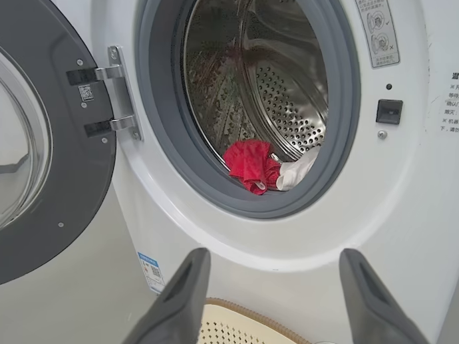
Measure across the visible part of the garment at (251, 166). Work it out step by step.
Real span ≈ 8.0 cm
Edges: (230, 176), (271, 158)
Span in pixels = √((271 - 230)² + (176 - 158)²) = 45 px
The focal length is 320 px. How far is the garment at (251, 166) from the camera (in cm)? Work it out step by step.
Distance from the camera = focal length · real span / span in pixels = 320 · 8.0 / 45 = 56.9 cm
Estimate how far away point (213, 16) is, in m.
0.579
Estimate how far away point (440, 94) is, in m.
0.264
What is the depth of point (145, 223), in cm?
63.9
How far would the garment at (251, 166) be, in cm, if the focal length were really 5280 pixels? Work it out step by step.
Distance from the camera = focal length · real span / span in pixels = 5280 · 8.0 / 45 = 938.7 cm
